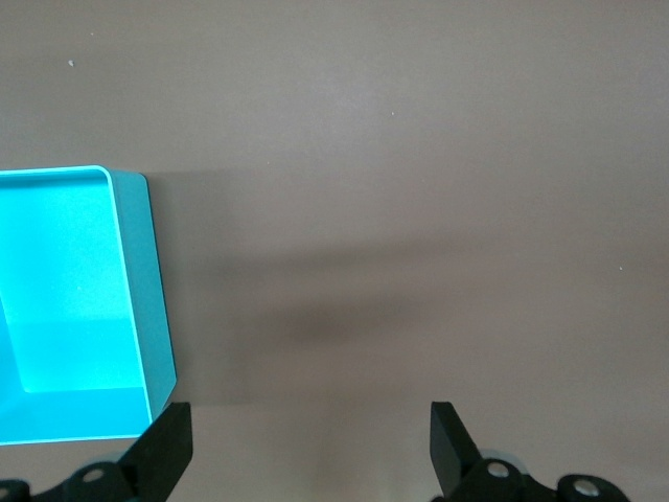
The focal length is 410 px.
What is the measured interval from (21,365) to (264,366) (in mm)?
348

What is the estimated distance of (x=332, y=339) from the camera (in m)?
0.57

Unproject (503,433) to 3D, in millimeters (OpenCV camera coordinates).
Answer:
(248, 266, 602)

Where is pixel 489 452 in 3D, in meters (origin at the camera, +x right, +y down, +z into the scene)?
(0.230, 0.298, 0.608)

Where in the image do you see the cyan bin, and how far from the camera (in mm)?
(146, 272), 498 mm

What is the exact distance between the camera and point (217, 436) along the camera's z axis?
60.4cm

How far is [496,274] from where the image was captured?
1.789ft

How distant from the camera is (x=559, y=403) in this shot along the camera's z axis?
0.59 meters

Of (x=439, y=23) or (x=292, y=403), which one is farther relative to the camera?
(x=292, y=403)

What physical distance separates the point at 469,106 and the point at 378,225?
18.4 centimetres

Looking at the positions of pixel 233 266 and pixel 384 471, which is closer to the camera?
pixel 233 266

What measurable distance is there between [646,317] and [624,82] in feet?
1.04

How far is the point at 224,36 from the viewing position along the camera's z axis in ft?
1.57

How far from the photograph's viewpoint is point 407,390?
58.6 centimetres

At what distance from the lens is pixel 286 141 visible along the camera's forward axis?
1.660 ft

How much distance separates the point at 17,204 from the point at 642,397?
35.78 inches

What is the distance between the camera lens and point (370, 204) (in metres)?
0.52

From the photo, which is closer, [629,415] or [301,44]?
[301,44]
